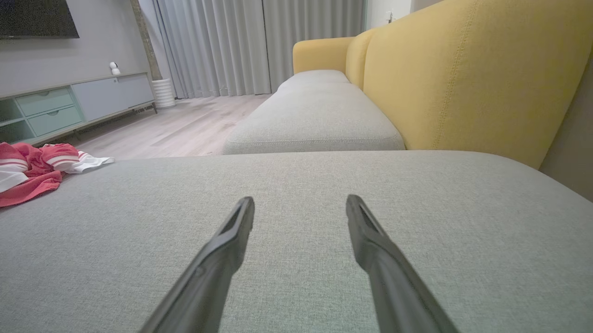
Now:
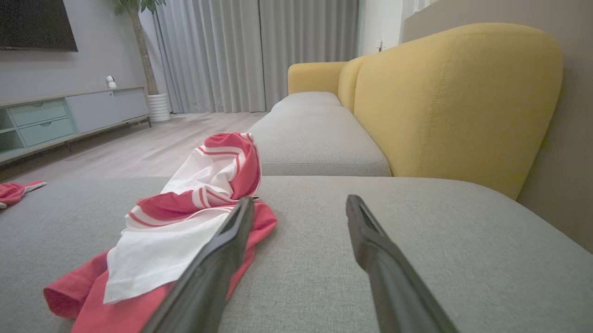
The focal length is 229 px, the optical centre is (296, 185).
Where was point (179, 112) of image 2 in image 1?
[183, 97]
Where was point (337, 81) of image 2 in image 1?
[344, 58]
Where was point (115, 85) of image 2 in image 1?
[118, 71]
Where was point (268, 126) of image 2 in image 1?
[275, 105]
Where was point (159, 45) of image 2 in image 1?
[160, 27]
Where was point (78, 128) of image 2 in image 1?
[85, 116]
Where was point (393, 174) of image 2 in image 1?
[407, 148]
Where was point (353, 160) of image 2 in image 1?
[366, 135]
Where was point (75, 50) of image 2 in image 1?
[76, 36]
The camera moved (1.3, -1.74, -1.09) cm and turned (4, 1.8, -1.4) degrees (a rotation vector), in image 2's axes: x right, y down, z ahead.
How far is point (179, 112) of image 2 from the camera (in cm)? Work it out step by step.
In image 1: (183, 97)
Lens distortion: small
Corrected for the turn = (183, 97) rotated by (-4, -1.8, 1.4) degrees = (179, 111)
Shift in y = 111 - 112 = -1 px, too small to triangulate
Estimated depth ~ 394.3 cm
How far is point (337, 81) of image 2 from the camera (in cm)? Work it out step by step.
In image 1: (344, 58)
Lens distortion: small
Corrected for the turn = (344, 58) rotated by (-4, -1.8, 1.4) degrees = (338, 80)
Shift in x = 338 - 337 = 1 px, too small to triangulate
Estimated depth ~ 266.7 cm
